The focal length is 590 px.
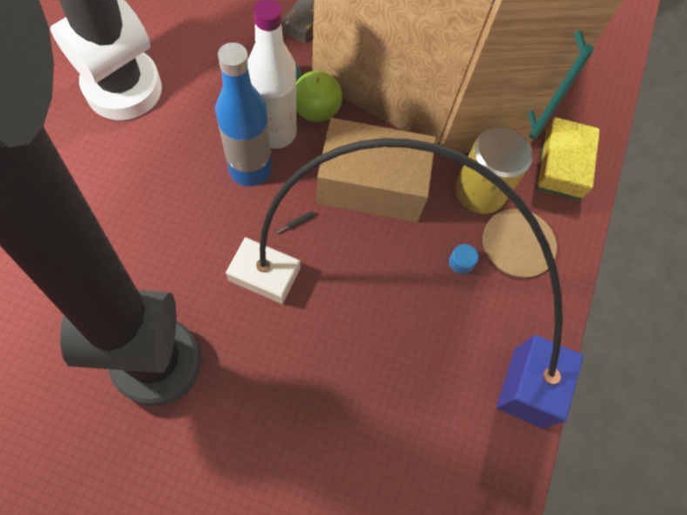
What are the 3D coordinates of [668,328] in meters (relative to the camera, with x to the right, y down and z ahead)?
(0.939, 0.206, 1.720)

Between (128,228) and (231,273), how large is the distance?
165 millimetres

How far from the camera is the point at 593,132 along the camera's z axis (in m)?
0.848

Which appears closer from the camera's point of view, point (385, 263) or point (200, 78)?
point (385, 263)

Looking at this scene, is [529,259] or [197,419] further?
[529,259]

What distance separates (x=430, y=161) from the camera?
2.520 feet

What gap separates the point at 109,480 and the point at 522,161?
2.016 ft

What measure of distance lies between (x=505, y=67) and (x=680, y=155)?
156.2 centimetres

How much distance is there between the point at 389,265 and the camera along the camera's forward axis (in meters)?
0.790

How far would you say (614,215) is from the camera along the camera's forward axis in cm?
185.0

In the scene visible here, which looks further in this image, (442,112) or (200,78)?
(200,78)

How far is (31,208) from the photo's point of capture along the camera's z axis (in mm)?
336

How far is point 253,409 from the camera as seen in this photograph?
27.91 inches

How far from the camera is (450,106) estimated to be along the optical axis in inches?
30.45

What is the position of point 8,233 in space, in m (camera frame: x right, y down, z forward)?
(-0.197, -0.014, 0.347)

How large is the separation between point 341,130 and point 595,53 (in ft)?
1.545

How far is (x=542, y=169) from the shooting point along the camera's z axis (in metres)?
0.840
